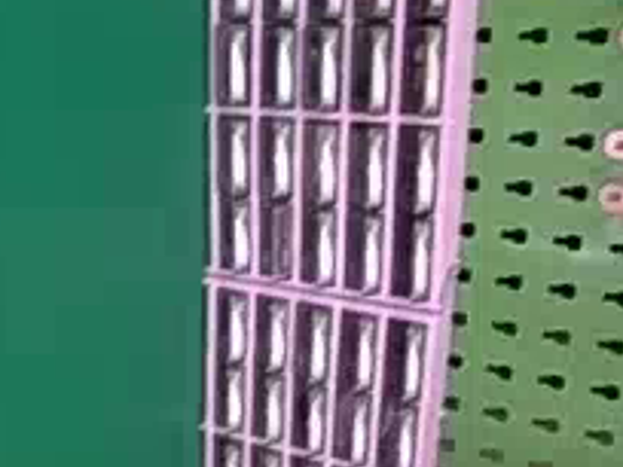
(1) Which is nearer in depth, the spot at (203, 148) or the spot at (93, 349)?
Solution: the spot at (93, 349)
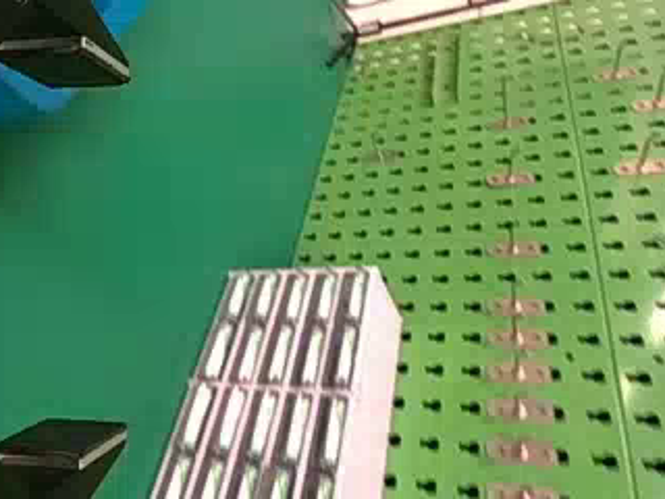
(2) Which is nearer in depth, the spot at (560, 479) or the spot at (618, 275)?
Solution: the spot at (560, 479)
